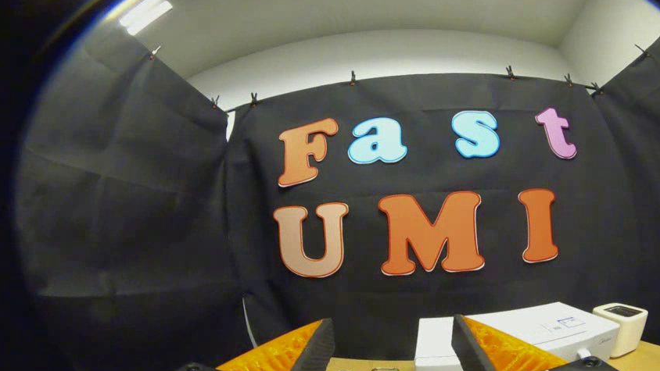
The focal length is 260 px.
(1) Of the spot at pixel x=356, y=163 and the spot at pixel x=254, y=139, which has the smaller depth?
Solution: The spot at pixel x=356, y=163 is closer to the camera.
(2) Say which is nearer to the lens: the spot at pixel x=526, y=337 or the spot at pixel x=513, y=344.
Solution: It's the spot at pixel x=513, y=344.
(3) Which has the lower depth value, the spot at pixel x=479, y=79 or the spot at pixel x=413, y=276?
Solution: Should be the spot at pixel x=413, y=276.
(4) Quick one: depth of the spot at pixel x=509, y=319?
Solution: Around 39.0 cm.
